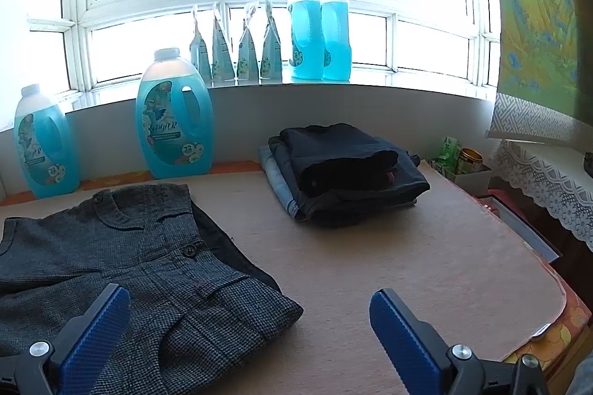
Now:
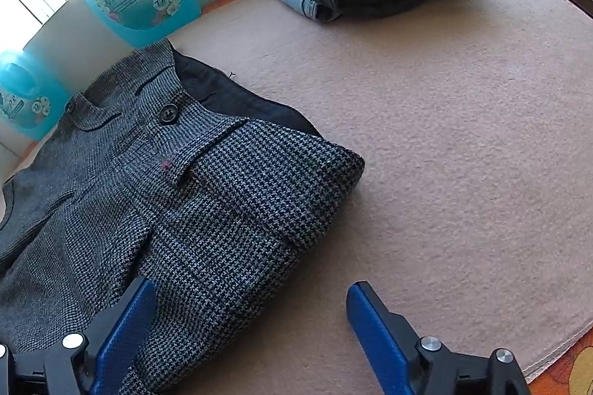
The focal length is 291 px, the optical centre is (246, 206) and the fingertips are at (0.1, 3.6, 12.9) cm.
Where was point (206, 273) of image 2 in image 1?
[219, 343]
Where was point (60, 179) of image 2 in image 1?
[79, 251]
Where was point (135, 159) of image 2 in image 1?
[164, 270]
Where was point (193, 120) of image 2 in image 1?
[207, 262]
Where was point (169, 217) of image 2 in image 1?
[197, 313]
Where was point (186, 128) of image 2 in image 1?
[204, 266]
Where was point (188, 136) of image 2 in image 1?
[207, 272]
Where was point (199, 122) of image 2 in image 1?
[213, 266]
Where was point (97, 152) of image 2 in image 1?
[123, 249]
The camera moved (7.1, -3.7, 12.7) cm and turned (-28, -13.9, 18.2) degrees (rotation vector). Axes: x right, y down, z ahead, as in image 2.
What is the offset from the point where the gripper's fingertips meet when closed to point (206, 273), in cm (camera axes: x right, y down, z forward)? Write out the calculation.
In image 1: (219, 343)
Lens distortion: small
Without the rotation = (219, 343) rotated by (28, 13.9, -18.2) degrees = (309, 185)
Shift in x = 309 - 206 = 103 px
Pixels from centre = 309 - 246 = 63 px
Depth = (focal length * move right - pixels from centre * move ahead) / shift = (291 * 7.1 - 63 * 12.7) / 103 = (2066.1 - 800.1) / 103 = 1266 / 103 = 12.3 cm
Right of the camera = (x - centre x) * depth / focal length = (206 - 246) * 12.3 / 291 = -1.7 cm
Down from the camera = (y - centre y) * depth / focal length = (273 - 206) * 12.3 / 291 = 2.8 cm
From the fingertips = (right, down, depth) - fingertips = (-1.7, 2.8, 12.3) - (0.1, 3.6, 12.9) = (-1.8, -0.8, -0.6) cm
Would closing now pinch that exact spot? yes
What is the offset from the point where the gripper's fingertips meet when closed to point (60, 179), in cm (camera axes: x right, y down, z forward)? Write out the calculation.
In image 1: (79, 251)
Lens distortion: too large to triangulate
Depth by eye: about 26.8 cm
Right of the camera: about -20.2 cm
Down from the camera: about -2.9 cm
From the fingertips = (right, down, depth) - fingertips = (-20.2, -2.9, 26.8) - (0.1, 3.6, 12.9) = (-20.3, -6.5, 13.9) cm
Would closing now pinch that exact spot? no
